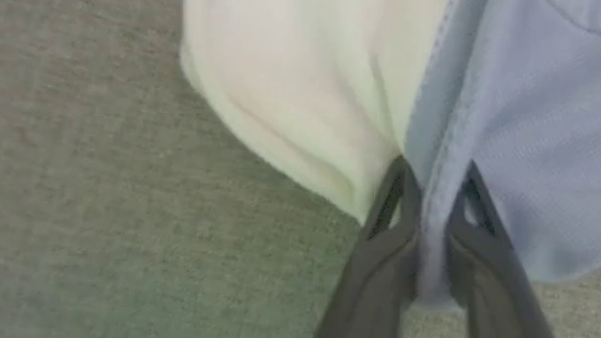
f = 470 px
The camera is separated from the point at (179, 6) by 107 millimeters.
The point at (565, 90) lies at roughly 104 millimeters from the camera.
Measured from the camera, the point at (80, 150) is 109 millimeters away.
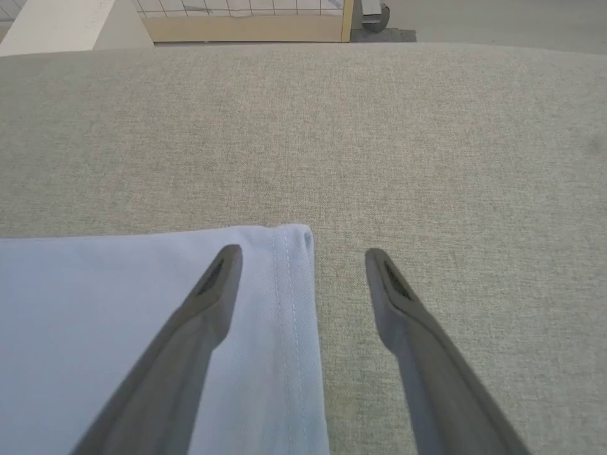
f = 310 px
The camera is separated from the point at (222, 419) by 133 millimeters.
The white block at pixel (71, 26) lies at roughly 580 millimeters from the camera.
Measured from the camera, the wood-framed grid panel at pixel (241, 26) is 688 millimeters away.
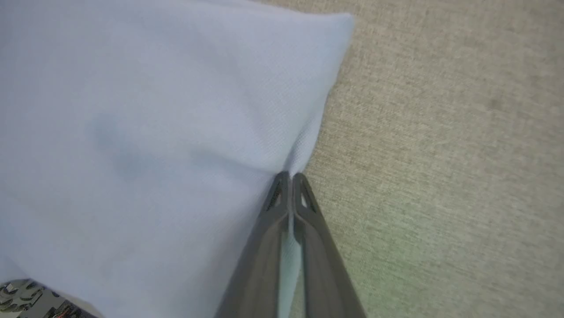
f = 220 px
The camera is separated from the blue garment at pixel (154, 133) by 99 millimeters.
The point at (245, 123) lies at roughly 95 millimeters from the camera.
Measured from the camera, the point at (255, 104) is 95 millimeters away.
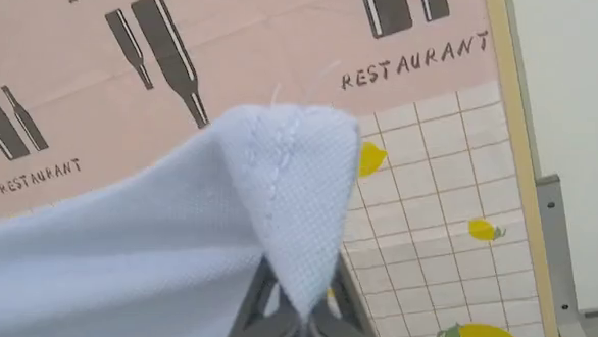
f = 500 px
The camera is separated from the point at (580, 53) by 734 millimeters.
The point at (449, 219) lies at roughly 683 millimeters from the camera.
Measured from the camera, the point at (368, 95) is 631 millimeters away.
